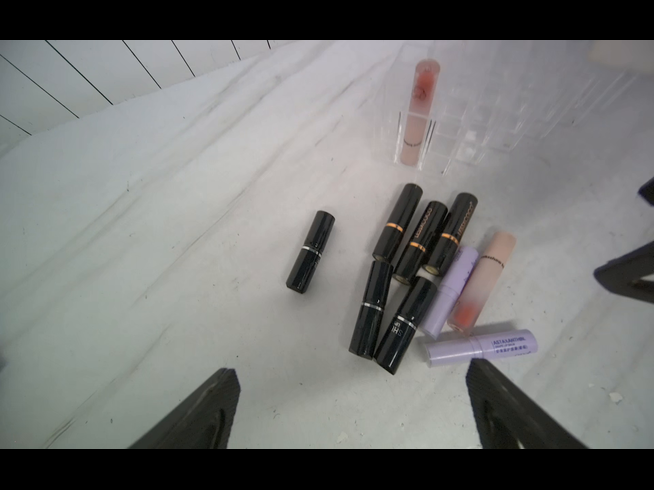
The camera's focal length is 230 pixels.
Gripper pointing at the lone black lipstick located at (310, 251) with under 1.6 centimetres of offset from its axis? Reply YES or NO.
NO.
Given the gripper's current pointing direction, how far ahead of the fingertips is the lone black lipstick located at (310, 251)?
12.3 centimetres.
